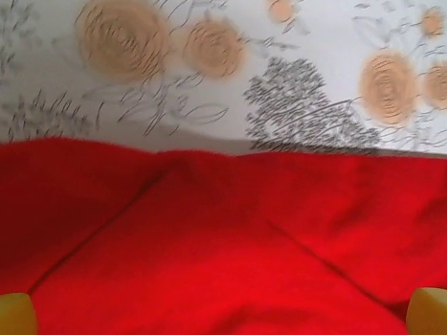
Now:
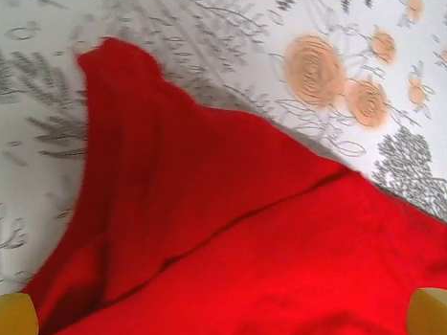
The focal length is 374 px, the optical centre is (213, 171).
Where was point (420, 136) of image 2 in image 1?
[301, 60]
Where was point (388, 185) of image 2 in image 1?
[271, 136]
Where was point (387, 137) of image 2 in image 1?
[254, 79]
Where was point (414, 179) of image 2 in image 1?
[307, 115]
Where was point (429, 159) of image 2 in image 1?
[320, 83]
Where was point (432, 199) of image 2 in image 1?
[337, 130]
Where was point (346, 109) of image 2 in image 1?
[185, 68]
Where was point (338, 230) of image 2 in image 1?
[194, 231]
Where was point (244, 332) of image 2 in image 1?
out of view
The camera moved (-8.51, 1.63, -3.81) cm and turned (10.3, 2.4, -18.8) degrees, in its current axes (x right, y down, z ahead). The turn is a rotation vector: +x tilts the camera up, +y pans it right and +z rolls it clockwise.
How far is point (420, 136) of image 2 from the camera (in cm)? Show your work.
Same point in image 1: (301, 60)
Lens distortion: small
With the camera's turn undone = (301, 60) rotated by (-10.3, -2.4, 18.8) degrees = (302, 160)
Shift in x = 302 − 420 = -118 px
Pixels from centre = 302 − 213 = 89 px
Depth = (focal length × move right − pixels from centre × move ahead) ÷ shift = (374 × (-8.51) − 89 × (-3.81)) ÷ (-118) = (-3182.74 − (-339.09)) ÷ (-118) = -2843.65 ÷ (-118) = 24.1 cm
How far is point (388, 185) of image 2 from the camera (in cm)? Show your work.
Same point in image 1: (271, 136)
Lens distortion: small
With the camera's turn undone = (271, 136) rotated by (-10.3, -2.4, 18.8) degrees = (253, 220)
Shift in x = 253 − 388 = -135 px
Pixels from centre = 253 − 213 = 40 px
Depth = (focal length × move right − pixels from centre × move ahead) ÷ shift = (374 × (-8.51) − 40 × (-3.81)) ÷ (-135) = (-3182.74 − (-152.4)) ÷ (-135) = -3030.34 ÷ (-135) = 22.4 cm
